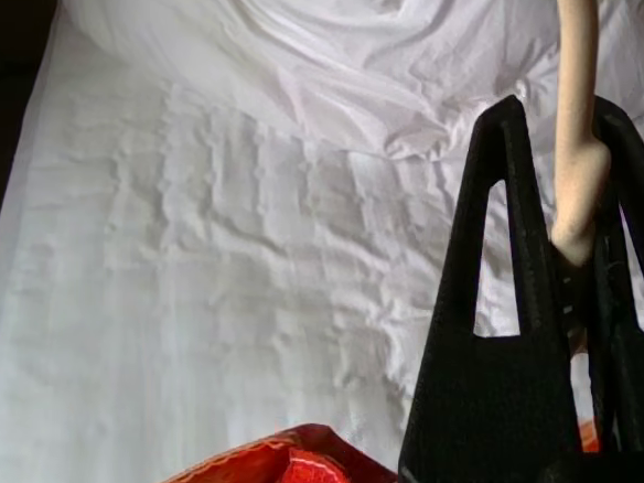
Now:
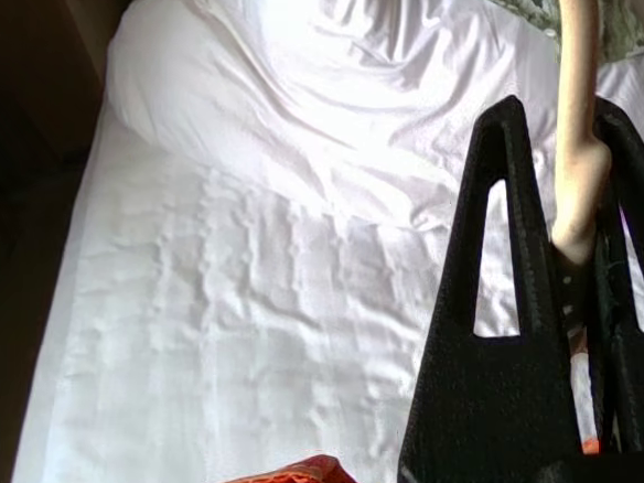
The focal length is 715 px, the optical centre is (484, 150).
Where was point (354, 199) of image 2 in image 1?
[325, 121]
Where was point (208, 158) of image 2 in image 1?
[170, 71]
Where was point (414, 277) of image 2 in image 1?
[385, 206]
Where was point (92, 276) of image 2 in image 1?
[43, 189]
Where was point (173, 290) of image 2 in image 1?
[130, 208]
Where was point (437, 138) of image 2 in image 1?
[416, 62]
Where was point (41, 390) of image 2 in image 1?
out of view
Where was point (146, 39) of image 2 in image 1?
out of view
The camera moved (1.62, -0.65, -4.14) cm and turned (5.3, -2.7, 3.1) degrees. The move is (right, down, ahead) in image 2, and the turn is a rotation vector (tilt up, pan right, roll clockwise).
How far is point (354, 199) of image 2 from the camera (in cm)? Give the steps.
Match in image 1: (325, 121)
Lens distortion: small
Corrected for the turn = (325, 121) rotated by (-5.3, 2.7, -3.1) degrees = (360, 195)
Parallax in x = 360 - 354 = 6 px, too small to triangulate
Estimated depth ≈ 107.4 cm
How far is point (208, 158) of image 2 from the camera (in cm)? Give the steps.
Match in image 1: (170, 71)
Lens distortion: small
Corrected for the turn = (170, 71) rotated by (-5.3, 2.7, -3.1) degrees = (209, 154)
Parallax in y = 154 - 158 = -4 px, too small to triangulate
Estimated depth ≈ 116.1 cm
